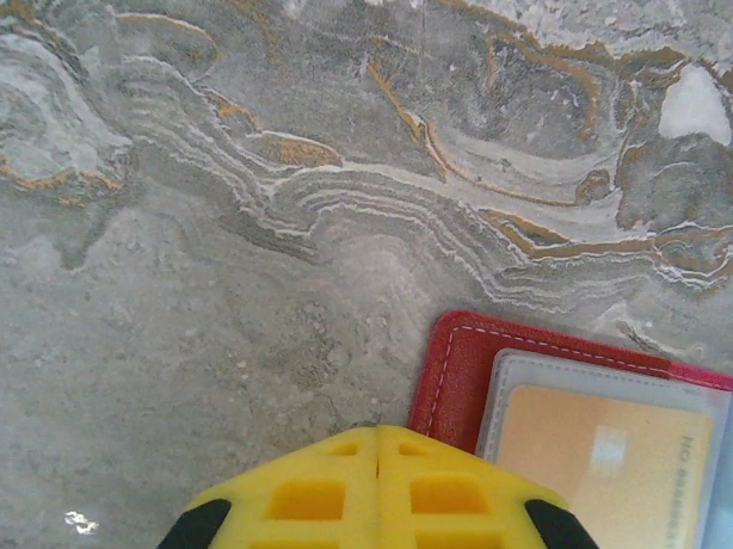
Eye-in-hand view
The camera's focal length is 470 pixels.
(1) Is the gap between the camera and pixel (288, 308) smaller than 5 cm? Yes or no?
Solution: No
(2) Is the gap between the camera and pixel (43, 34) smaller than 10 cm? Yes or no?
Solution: Yes
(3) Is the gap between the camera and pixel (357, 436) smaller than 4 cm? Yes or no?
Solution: No
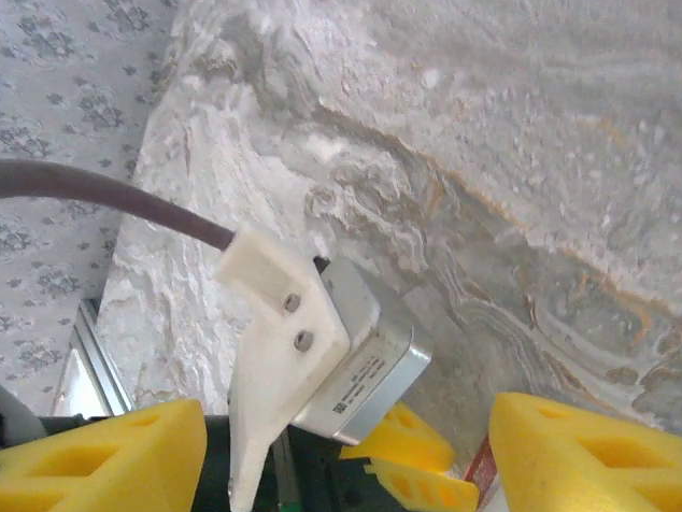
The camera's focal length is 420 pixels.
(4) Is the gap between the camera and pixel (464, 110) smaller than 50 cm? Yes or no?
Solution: Yes
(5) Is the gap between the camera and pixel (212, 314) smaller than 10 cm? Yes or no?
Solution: No
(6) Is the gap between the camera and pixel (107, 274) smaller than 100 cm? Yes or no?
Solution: Yes
